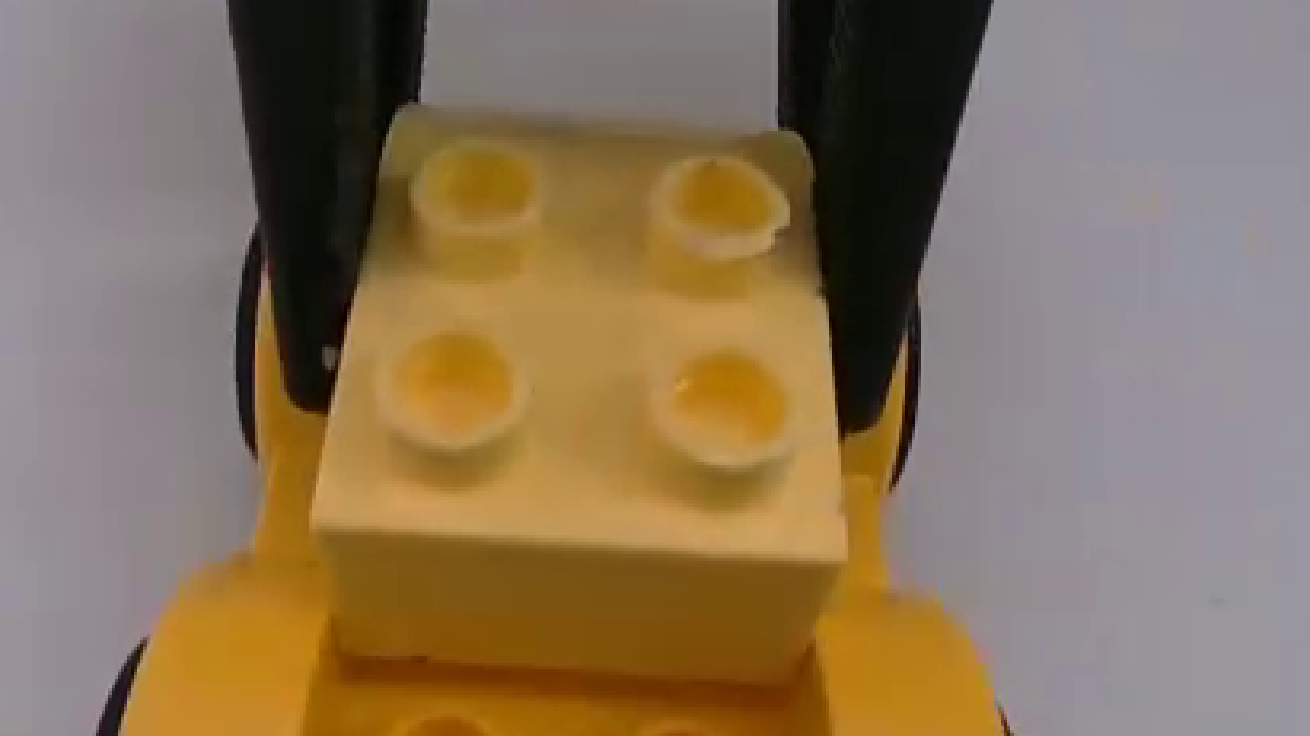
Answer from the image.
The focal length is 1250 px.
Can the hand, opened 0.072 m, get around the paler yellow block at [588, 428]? yes
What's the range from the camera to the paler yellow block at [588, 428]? around 3.2 in
